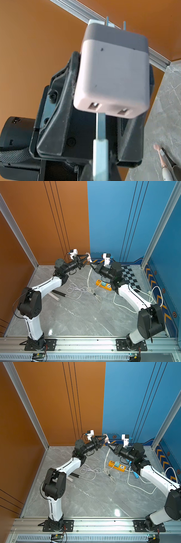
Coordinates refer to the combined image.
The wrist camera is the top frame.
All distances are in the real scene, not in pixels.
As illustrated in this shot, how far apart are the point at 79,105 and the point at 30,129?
0.517ft

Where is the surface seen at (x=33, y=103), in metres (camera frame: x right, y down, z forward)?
(-0.212, 0.041, 0.717)

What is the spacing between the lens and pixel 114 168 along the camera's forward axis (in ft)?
0.306

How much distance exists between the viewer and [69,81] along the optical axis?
114 millimetres

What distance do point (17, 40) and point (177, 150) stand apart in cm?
64.7

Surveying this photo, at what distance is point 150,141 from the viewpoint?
679mm

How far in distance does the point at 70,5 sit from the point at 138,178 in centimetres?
64.8

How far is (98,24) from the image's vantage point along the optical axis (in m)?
0.096

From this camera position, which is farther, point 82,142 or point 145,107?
point 82,142

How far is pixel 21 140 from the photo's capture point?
0.232 meters

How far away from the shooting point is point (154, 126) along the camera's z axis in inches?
27.28

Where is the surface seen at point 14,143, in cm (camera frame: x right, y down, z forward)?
(-8.8, 5.6, 23.0)

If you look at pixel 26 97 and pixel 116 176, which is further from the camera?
pixel 26 97

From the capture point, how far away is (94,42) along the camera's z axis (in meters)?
0.094

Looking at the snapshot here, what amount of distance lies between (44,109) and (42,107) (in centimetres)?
1.3

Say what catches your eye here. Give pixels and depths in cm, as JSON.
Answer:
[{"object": "pink charger block", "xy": [112, 75], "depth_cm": 9.4}]

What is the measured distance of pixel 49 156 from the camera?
15.5cm

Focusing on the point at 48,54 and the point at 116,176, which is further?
the point at 48,54
